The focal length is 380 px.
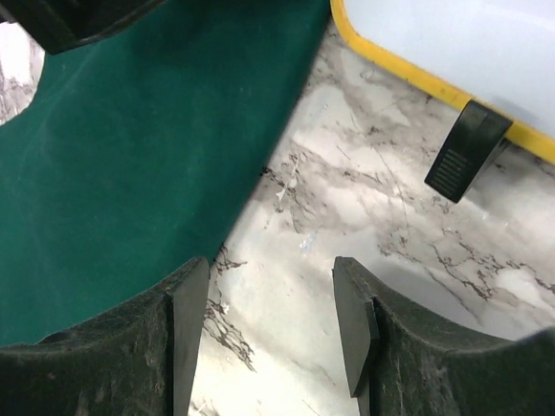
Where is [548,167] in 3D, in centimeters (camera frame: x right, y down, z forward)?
(9.2, -1.4, 12.4)

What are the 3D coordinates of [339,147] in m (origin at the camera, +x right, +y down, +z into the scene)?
(0.029, -0.028, 0.175)

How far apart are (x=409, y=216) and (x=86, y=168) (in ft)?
0.558

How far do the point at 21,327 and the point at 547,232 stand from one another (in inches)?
12.93

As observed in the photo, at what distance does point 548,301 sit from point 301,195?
0.109 metres

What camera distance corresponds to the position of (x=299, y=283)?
0.609 ft

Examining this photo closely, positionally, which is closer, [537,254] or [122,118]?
[537,254]

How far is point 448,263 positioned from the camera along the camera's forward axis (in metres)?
0.143

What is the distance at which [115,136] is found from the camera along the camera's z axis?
0.656 feet

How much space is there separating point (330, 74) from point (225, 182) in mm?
73

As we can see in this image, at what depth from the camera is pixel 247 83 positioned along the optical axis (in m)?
0.182

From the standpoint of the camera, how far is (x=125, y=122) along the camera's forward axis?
0.197 meters

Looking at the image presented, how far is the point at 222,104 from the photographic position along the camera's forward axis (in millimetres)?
185

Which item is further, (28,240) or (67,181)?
(28,240)

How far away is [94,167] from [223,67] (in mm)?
90

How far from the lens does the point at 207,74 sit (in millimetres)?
185

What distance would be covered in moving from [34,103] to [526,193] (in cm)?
37.2

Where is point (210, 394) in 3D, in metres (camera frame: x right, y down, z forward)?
(-0.040, 0.112, 0.223)

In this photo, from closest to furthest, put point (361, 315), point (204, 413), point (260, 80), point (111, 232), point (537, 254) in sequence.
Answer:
point (361, 315) → point (537, 254) → point (260, 80) → point (111, 232) → point (204, 413)

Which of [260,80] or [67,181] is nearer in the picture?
[260,80]

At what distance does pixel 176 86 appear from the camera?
18.9cm

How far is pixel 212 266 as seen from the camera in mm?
225

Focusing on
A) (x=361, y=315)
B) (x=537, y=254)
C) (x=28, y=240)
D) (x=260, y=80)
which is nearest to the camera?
(x=361, y=315)
